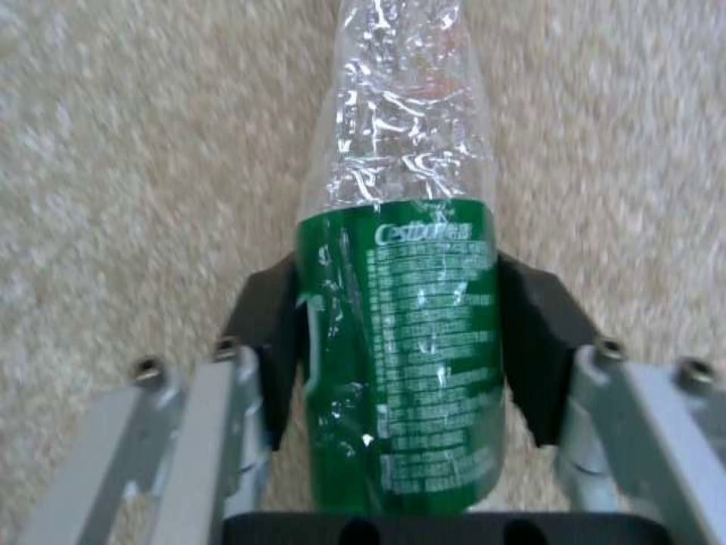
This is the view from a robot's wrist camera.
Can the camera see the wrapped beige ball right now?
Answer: No
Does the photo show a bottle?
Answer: Yes
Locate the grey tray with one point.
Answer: No grey tray visible
